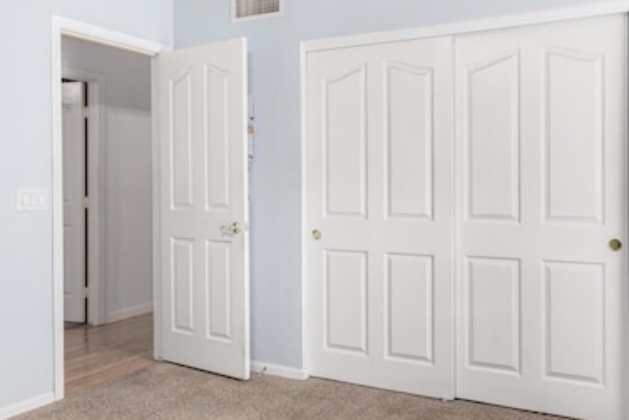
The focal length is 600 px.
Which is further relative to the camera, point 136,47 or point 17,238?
point 136,47

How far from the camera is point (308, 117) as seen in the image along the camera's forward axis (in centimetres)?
366

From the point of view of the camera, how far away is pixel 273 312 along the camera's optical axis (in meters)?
3.83

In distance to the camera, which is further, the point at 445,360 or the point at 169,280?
the point at 169,280

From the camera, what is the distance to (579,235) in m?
2.91

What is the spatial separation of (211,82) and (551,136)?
203cm

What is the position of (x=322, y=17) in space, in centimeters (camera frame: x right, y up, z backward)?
(5, 115, -354)

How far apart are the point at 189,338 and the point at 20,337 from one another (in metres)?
1.00

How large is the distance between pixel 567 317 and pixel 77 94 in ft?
14.1

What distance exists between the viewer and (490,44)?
3.06 meters

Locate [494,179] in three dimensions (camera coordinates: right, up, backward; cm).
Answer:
(95, 16, -311)

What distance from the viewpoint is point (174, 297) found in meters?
4.05

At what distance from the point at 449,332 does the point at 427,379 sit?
299 millimetres

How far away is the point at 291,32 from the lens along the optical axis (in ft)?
12.0

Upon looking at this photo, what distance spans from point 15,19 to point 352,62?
1785 mm

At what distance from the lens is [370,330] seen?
3.53m

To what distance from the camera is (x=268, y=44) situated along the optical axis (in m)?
3.74

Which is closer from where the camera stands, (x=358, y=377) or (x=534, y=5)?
(x=534, y=5)

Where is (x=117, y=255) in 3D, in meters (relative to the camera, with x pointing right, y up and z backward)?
(-1.70, -0.39, -5.44)

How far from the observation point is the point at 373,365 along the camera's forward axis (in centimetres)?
353

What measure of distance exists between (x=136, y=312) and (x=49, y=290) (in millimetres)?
2255
